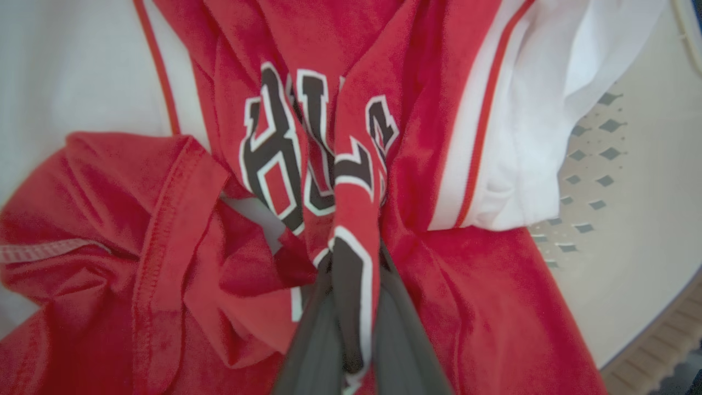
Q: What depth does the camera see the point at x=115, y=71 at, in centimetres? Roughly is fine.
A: 11 centimeters
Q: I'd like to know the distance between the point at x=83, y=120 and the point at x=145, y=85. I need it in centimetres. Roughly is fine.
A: 3 centimeters
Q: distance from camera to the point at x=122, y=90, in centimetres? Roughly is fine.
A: 11 centimeters
